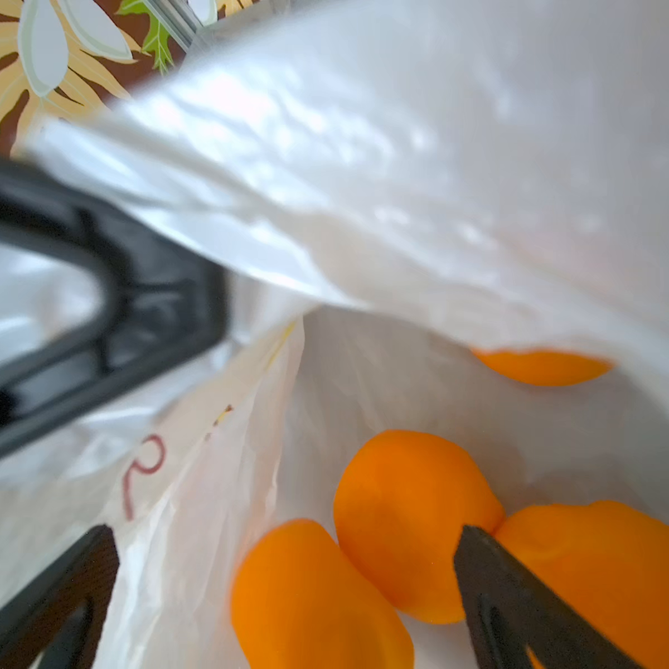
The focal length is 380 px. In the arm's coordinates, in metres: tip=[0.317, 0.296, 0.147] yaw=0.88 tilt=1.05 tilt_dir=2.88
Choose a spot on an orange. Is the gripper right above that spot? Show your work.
Orange: at (413, 491)
Going straight down, the gripper lands at: (403, 540)
Offset right in the picture ≈ 0.007 m
Offset up in the picture ≈ 0.018 m
Picture right, in the arm's axes = (cos(yaw), sin(yaw)) = (cos(0.88), sin(0.88)) = (0.637, 0.771)
Picture up, in the arm's axes = (-sin(yaw), cos(yaw)) = (-0.771, 0.637)
Move = offset right * picture right + offset up * picture up = 0.007 * (0.637, 0.771) + 0.018 * (-0.771, 0.637) = (-0.009, 0.017) m
New position = tip + move = (0.317, 0.296) + (-0.009, 0.017) = (0.308, 0.313) m
Length of the move = sqrt((-0.009)^2 + 0.017^2) = 0.019 m
Lined up (within 0.02 m)? 0.019 < 0.02, so yes
